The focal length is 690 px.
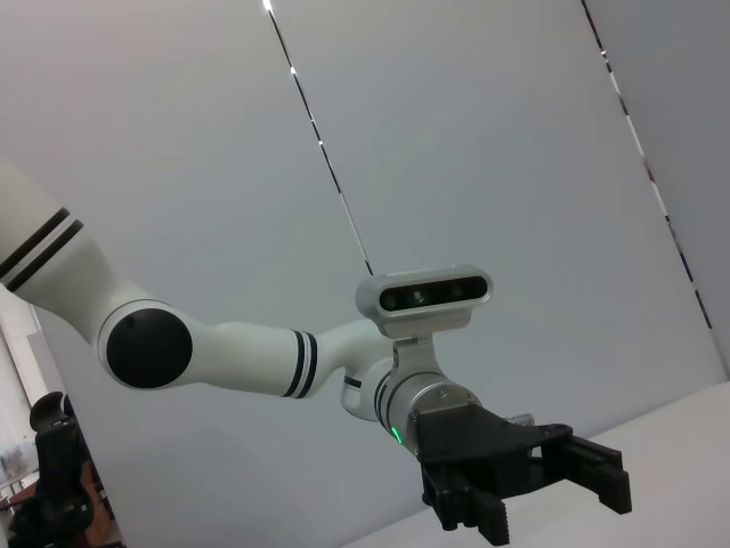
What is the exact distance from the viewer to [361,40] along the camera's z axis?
35.73 inches

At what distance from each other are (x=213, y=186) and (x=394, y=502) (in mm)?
463

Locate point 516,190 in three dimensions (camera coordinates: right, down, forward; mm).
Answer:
(192, -115, 928)

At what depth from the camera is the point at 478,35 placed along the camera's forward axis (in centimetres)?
93.2

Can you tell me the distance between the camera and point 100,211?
843mm

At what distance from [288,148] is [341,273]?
0.173m

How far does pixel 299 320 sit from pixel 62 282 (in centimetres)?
41.0

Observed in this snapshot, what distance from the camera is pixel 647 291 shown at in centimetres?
94.5

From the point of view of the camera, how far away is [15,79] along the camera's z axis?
2.752ft

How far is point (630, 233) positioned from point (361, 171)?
0.376 metres

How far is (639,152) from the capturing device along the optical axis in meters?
0.952

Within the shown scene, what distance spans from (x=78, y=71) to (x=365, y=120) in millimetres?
356

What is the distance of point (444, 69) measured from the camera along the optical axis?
923 mm

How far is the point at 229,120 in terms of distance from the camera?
871 millimetres

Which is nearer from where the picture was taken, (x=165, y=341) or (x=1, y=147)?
(x=165, y=341)

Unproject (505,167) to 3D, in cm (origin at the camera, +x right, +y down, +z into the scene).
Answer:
(17.8, -14.5, 92.8)

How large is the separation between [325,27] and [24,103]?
380 millimetres

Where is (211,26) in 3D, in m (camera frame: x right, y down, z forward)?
(-0.203, -0.313, 0.876)

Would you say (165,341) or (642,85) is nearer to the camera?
(165,341)

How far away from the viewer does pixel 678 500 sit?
2.130 feet
